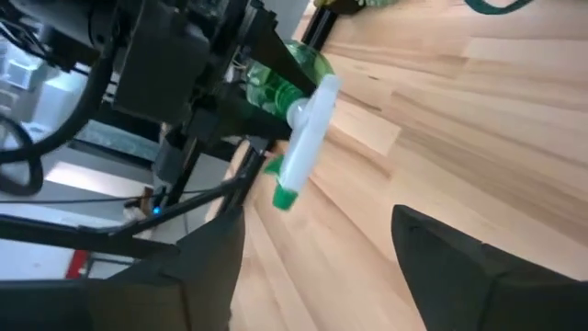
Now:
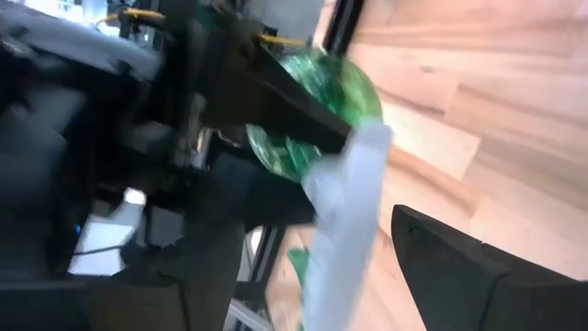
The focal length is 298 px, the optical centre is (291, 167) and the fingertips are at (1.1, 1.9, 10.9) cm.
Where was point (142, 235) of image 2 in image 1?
[186, 127]
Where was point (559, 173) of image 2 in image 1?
[445, 152]
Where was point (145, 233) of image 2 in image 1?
[187, 126]
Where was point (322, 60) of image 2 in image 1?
[303, 47]
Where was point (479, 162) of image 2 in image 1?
[398, 143]
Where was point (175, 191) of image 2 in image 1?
[213, 103]
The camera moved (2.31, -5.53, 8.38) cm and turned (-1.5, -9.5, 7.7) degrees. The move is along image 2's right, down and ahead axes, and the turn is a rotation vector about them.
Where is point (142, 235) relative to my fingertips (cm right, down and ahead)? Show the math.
Same point in image 1: (186, 127)
Lens distortion: small
Corrected for the turn = (186, 127) rotated by (1.5, 9.5, -7.7) degrees = (234, 132)
Parallax in y = 132 - 235 = -103 px
Pixels from centre = 132 - 167 = -35 px
Depth = (focal length * move down - pixels from centre * move ahead) / parallax = (298 * (-5.53) - (-35) * 8.38) / (-103) = (-1647.94 - (-293.3)) / (-103) = -1354.64 / (-103) = 13.2 cm
Right of the camera = (x - centre x) * depth / focal length = (142 - 291) * 13.2 / 298 = -6.6 cm
Down from the camera = (y - centre y) * depth / focal length = (235 - 167) * 13.2 / 298 = 3.0 cm
Offset = (right, down, depth) - fingertips = (-6.6, 3.0, 13.2) - (1.1, 1.9, 10.9) = (-7.7, 1.1, 2.3) cm
Between the fingers? no
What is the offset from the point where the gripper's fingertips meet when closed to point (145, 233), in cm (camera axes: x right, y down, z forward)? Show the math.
Same point in image 1: (187, 126)
Lens distortion: small
Corrected for the turn = (187, 126) rotated by (1.5, 9.5, -7.7) degrees = (235, 131)
Parallax in y = 131 - 233 = -102 px
Pixels from centre = 131 - 167 = -36 px
Depth = (focal length * move down - pixels from centre * move ahead) / parallax = (298 * (-5.53) - (-36) * 8.38) / (-102) = (-1647.94 - (-301.68)) / (-102) = -1346.26 / (-102) = 13.2 cm
Right of the camera = (x - centre x) * depth / focal length = (145 - 291) * 13.2 / 298 = -6.5 cm
Down from the camera = (y - centre y) * depth / focal length = (233 - 167) * 13.2 / 298 = 2.9 cm
Offset = (right, down, depth) - fingertips = (-6.5, 2.9, 13.2) - (1.1, 1.9, 10.9) = (-7.6, 1.0, 2.3) cm
Between the fingers? no
